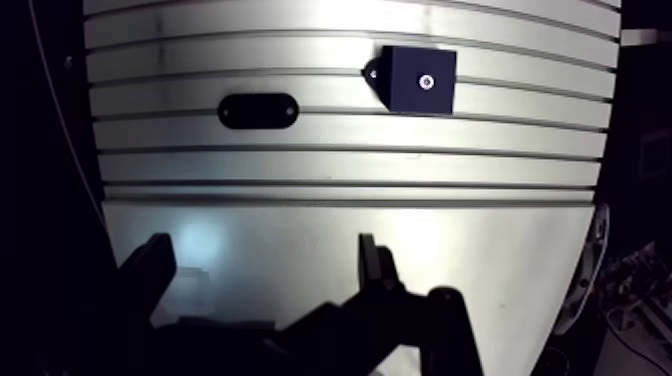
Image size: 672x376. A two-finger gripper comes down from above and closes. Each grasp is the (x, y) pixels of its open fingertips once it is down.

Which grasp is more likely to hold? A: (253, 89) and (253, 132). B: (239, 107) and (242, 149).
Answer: A

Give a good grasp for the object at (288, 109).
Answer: [[254, 84], [254, 137]]

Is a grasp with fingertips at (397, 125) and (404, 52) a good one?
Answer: No

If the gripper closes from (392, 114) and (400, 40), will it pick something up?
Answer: Yes

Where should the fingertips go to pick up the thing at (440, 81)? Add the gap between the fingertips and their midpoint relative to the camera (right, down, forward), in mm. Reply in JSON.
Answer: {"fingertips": [[408, 115], [411, 39]], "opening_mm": 90, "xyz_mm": [90, -139, 421]}

